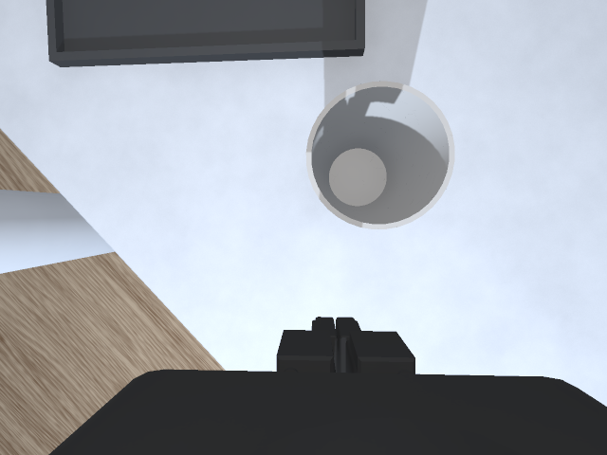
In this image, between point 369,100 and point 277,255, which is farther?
point 277,255

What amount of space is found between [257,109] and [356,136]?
0.323 feet

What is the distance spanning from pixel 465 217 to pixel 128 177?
12.38 inches

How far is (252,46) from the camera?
0.258 meters

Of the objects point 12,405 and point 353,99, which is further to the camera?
point 12,405

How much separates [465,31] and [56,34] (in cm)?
36.4

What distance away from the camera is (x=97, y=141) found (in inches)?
11.14

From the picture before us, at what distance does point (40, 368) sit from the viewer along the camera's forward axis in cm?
104.5

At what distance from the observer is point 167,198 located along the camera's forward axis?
0.282 m

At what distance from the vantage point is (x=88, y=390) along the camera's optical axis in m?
1.038

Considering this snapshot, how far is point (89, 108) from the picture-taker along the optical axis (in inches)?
11.09

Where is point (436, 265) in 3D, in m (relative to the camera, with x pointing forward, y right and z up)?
(0.269, 0.121, -0.035)

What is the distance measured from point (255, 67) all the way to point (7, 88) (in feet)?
0.796

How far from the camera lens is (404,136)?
205mm

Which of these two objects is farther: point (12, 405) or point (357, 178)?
point (12, 405)

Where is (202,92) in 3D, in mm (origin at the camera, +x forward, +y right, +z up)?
(274, -93, 125)

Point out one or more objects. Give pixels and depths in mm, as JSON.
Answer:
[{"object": "cup", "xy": [380, 154], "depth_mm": 257}]

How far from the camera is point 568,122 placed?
0.256 m
